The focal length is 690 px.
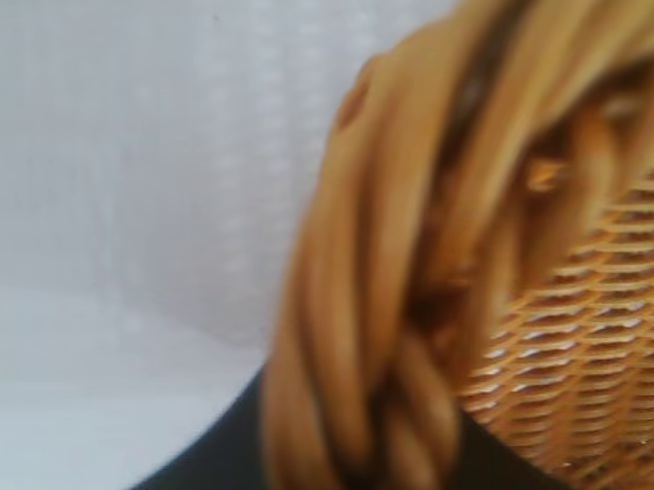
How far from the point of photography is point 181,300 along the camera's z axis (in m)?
0.15

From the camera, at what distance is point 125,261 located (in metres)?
0.14

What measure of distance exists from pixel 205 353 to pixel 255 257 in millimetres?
26

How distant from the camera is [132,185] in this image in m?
0.14

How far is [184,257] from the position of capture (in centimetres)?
14.7

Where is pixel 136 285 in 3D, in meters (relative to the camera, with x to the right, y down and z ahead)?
(-0.040, 0.009, 0.147)

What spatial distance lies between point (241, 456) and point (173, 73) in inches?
3.12

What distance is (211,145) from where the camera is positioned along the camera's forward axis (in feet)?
0.46

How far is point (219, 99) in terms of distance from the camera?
0.14 meters

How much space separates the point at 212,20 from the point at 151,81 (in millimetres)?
16

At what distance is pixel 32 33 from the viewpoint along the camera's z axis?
0.12m

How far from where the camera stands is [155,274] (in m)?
0.15

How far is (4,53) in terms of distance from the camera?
12.3 centimetres

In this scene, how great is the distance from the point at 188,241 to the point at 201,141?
22mm

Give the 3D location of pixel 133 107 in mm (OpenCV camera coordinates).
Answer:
(-37, -26, 132)

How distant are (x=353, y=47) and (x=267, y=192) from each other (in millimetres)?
35

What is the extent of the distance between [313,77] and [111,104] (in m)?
0.04

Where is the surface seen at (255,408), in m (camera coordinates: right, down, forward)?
(-0.009, 0.021, 0.090)
